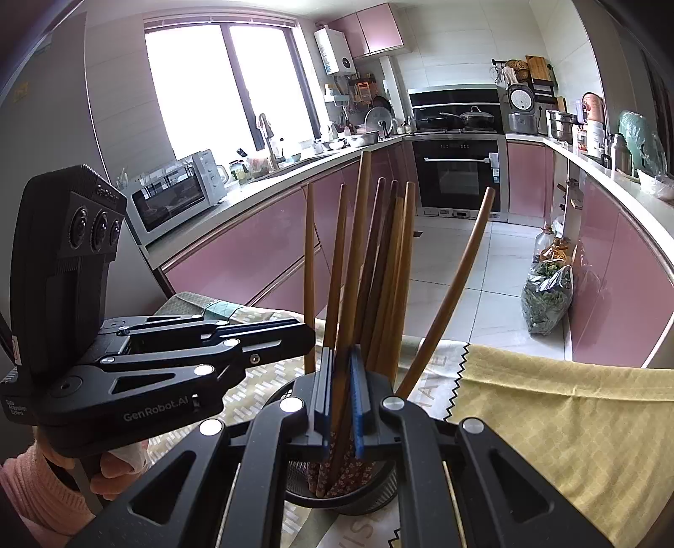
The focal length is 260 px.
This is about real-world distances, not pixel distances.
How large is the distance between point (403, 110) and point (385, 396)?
2.843m

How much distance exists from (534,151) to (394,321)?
2.197m

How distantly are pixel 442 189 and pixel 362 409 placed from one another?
7.769ft

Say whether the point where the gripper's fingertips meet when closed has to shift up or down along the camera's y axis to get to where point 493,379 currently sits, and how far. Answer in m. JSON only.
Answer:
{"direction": "down", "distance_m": 0.046}

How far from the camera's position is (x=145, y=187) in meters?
0.702

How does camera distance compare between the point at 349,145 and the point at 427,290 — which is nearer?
the point at 427,290

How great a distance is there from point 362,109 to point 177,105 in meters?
1.824

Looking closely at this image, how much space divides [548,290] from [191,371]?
4.052 ft

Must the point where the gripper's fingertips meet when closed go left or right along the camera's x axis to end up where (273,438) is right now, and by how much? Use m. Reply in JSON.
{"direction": "left", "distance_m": 0.019}

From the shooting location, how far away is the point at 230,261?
2.861 feet

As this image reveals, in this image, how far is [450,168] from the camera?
1.876m

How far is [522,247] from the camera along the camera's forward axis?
5.051 feet

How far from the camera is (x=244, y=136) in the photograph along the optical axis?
1487 millimetres

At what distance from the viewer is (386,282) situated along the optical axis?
0.135 meters

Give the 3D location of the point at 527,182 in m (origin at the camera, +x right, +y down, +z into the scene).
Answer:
(1.521, -0.881, 1.535)

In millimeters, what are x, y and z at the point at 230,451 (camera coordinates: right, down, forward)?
(-33, 48, 62)

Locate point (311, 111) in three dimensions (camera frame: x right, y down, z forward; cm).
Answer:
(-24.7, -166.5, 195.1)

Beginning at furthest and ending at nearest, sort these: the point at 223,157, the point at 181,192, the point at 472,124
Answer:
the point at 472,124 > the point at 223,157 > the point at 181,192

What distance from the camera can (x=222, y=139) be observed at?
1348 millimetres

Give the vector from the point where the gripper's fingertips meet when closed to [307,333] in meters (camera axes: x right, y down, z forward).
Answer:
(-0.019, -0.013, 0.013)

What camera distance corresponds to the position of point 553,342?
903 mm

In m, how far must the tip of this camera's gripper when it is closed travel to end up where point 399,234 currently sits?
0.074

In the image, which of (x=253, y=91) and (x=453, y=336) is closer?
(x=453, y=336)

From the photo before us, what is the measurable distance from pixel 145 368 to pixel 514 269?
1.786m

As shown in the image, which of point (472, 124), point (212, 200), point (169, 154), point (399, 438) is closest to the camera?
point (399, 438)

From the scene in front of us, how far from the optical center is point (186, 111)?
106.8 cm
